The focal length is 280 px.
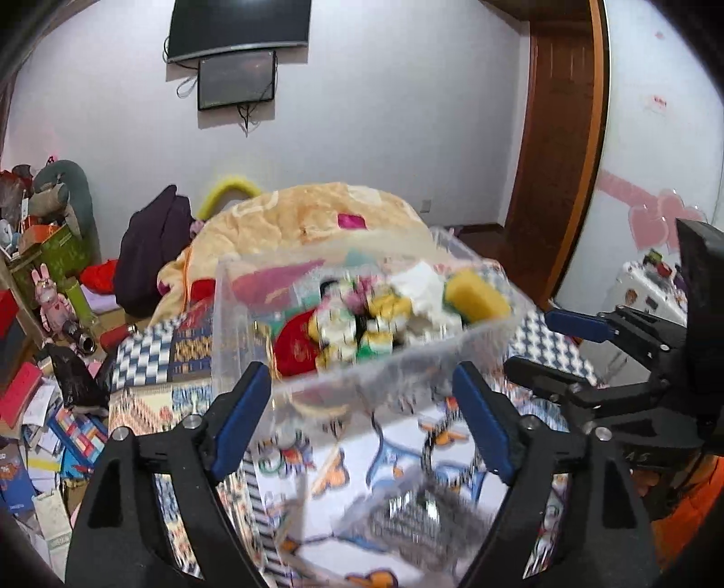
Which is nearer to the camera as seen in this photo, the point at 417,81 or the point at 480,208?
the point at 417,81

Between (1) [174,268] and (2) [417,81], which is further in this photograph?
(2) [417,81]

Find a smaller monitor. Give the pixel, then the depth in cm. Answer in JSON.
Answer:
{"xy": [236, 80], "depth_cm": 95.7}

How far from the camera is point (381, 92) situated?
1331mm

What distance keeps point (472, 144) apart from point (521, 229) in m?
0.86

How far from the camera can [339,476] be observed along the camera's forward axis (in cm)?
16.9

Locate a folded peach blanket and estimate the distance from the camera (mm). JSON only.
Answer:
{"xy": [312, 217], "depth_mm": 764}

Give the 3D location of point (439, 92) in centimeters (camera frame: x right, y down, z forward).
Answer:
(50.3, -130.8, 143.5)

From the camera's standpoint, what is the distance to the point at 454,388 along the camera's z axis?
0.362 feet

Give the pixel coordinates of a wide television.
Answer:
(239, 27)

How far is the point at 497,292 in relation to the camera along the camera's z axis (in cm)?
23.4

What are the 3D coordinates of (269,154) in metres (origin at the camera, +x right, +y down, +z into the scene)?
(-0.509, -0.750, 1.324)

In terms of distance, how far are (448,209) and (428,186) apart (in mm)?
288

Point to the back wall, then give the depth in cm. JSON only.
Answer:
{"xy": [385, 113], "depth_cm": 142.0}

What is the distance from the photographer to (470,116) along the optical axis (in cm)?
160.9

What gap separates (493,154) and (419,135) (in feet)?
2.49

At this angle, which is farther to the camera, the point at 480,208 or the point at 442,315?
the point at 480,208

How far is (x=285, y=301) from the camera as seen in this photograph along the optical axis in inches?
11.84

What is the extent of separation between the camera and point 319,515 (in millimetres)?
143

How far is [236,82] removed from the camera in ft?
3.16

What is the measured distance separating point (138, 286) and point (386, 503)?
78.7 cm
